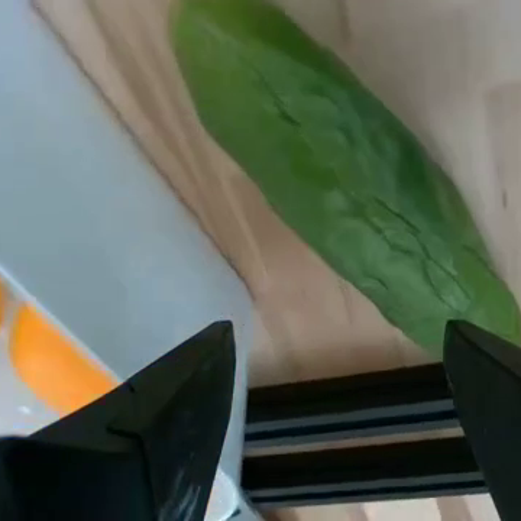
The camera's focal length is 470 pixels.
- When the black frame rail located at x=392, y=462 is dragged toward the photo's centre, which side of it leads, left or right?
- Left
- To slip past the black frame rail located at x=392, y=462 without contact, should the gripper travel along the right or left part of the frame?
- Left
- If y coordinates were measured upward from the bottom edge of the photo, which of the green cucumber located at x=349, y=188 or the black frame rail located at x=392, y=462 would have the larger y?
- The green cucumber
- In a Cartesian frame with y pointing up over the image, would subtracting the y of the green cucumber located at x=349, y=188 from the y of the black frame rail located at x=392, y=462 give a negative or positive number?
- Negative
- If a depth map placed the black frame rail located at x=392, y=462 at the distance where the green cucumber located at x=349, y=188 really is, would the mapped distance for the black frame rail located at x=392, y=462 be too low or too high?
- Too low
